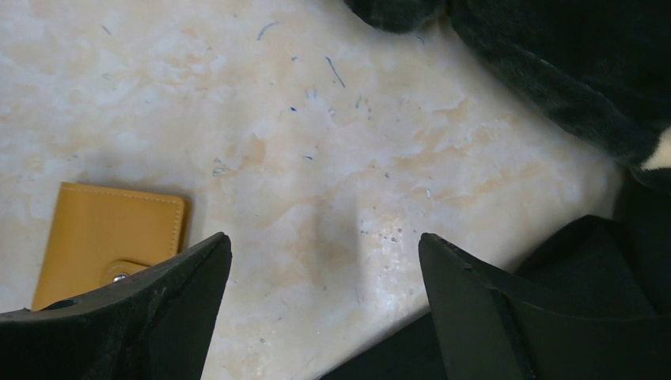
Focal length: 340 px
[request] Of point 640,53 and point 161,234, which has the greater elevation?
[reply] point 640,53
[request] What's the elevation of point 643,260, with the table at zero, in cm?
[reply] approximately 4.7 centimetres
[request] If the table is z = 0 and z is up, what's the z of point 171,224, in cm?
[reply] approximately 1.6 centimetres
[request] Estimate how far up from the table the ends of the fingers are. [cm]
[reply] approximately 7.5 centimetres
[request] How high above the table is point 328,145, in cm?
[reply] approximately 0.0 centimetres
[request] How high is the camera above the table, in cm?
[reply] approximately 22.5 centimetres
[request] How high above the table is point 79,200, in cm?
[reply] approximately 1.6 centimetres
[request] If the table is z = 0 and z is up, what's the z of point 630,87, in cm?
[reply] approximately 7.3 centimetres
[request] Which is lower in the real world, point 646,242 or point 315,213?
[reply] point 315,213
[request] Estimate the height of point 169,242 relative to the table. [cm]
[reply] approximately 1.6 centimetres
